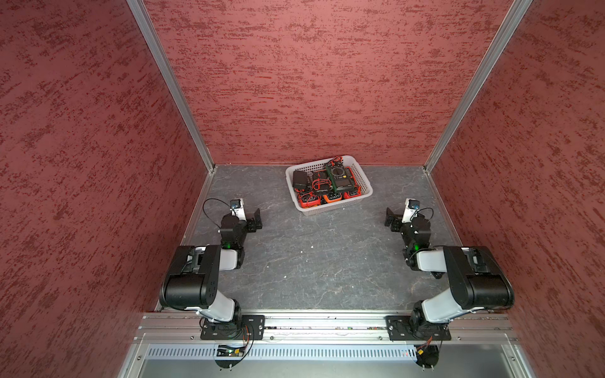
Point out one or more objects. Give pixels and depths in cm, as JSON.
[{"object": "black small device", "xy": [299, 179], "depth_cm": 106.1}]
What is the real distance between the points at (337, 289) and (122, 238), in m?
0.715
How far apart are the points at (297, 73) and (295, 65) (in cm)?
3.1
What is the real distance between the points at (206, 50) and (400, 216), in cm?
93.4
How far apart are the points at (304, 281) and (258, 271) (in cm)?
18.1
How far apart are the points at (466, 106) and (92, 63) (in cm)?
128.9
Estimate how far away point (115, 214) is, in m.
0.658
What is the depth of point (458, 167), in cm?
103.8
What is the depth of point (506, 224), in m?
0.780
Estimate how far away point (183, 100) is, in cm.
95.9
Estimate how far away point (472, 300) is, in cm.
45.1
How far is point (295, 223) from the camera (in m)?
1.018
